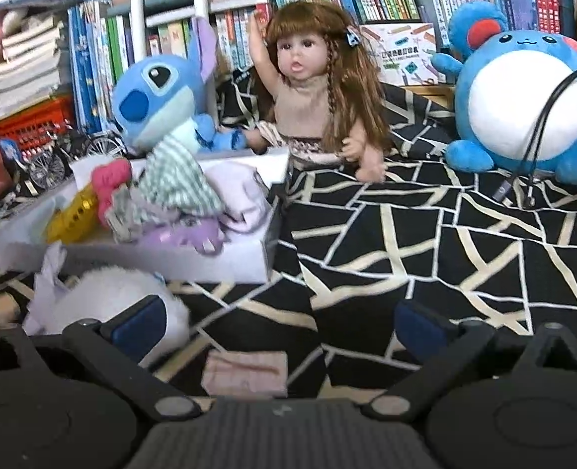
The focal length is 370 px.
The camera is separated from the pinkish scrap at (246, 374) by 0.18 metres.
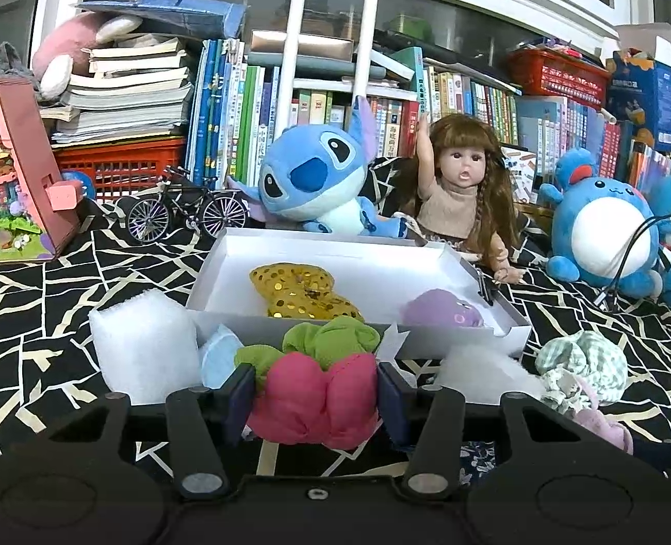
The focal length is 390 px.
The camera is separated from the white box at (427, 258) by 0.51 metres.
